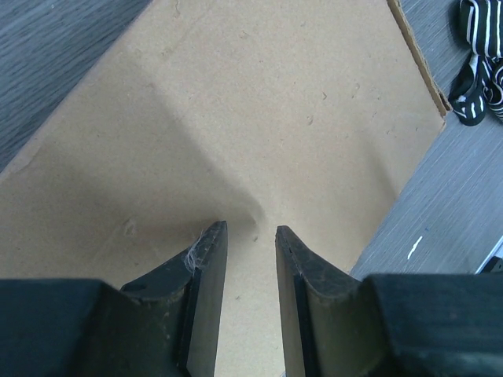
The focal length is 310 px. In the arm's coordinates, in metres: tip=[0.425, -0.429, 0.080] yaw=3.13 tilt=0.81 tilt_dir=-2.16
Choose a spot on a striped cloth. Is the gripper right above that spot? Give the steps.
Striped cloth: pixel (477, 89)
Where the gripper would land: (244, 222)
Error right in the picture ≈ 0.293 m
Error up in the picture ≈ 0.082 m
Picture right, in the arm's axes = (cos(yaw), sin(yaw)) = (cos(3.13), sin(3.13)) = (-1.000, 0.012)
Picture up, in the arm's axes = (-sin(yaw), cos(yaw)) = (-0.012, -1.000)
Move = error right * picture right + error up * picture up = 0.293 * (-1.000, 0.012) + 0.082 * (-0.012, -1.000) = (-0.294, -0.078) m
Target = tip + move = (0.425, -0.429) + (-0.294, -0.078) = (0.131, -0.507) m
Length of the move = sqrt((-0.294)^2 + (-0.078)^2) = 0.304 m
Lined up (within 0.02 m)? 0.304 >= 0.02, so no
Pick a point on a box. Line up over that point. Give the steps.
Box: pixel (261, 115)
Where the gripper would land: (244, 222)
Error right in the picture ≈ 0.011 m
Error up in the picture ≈ 0.051 m
Picture right, in the arm's axes = (cos(yaw), sin(yaw)) = (cos(3.13), sin(3.13)) = (-1.000, 0.012)
Picture up, in the arm's axes = (-sin(yaw), cos(yaw)) = (-0.012, -1.000)
Move = error right * picture right + error up * picture up = 0.011 * (-1.000, 0.012) + 0.051 * (-0.012, -1.000) = (-0.012, -0.051) m
Target = tip + move = (0.425, -0.429) + (-0.012, -0.051) = (0.413, -0.480) m
Length of the move = sqrt((-0.012)^2 + (-0.051)^2) = 0.052 m
Lined up to begin with (within 0.02 m)? 0.052 >= 0.02, so no
